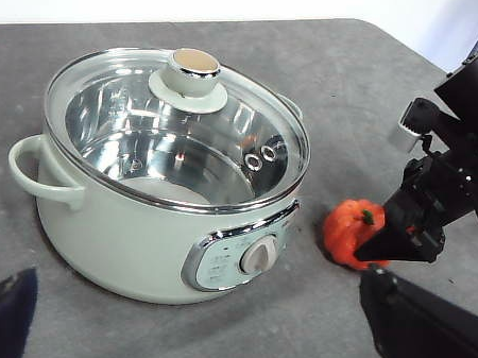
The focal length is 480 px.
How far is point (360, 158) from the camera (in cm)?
71.0
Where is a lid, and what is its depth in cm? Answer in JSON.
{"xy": [120, 120], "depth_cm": 50.1}
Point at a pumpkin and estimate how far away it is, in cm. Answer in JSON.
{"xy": [344, 232], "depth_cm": 51.2}
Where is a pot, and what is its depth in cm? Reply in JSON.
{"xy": [120, 237], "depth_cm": 37.1}
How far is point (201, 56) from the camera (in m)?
0.410
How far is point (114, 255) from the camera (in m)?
0.385
